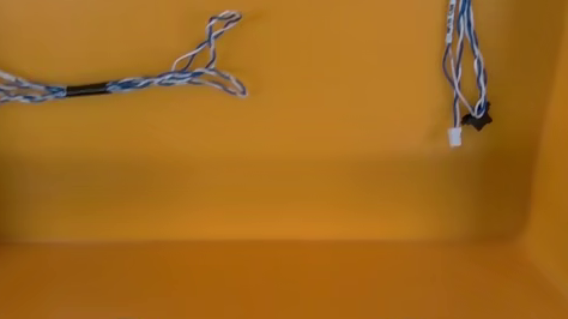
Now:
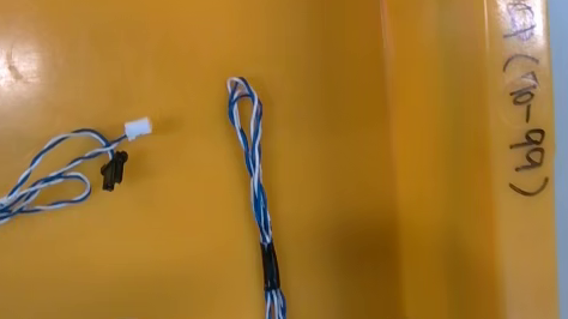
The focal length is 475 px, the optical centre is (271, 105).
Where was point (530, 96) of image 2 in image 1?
out of view
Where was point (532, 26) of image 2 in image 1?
out of view
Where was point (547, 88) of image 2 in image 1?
out of view
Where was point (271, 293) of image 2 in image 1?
out of view
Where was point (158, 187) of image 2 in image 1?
out of view
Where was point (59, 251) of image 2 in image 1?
out of view
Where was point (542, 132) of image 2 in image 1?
out of view
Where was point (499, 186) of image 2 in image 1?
out of view
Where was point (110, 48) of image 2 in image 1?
out of view
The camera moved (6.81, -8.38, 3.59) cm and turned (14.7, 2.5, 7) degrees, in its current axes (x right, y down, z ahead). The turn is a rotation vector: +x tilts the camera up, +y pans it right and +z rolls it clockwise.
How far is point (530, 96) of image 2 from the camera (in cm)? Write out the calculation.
Same point in image 1: out of view, so can't triangulate
Depth by eye ≈ 11.2 cm
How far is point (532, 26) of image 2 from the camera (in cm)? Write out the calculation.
Same point in image 1: out of view, so can't triangulate
Depth by eye ≈ 11.1 cm
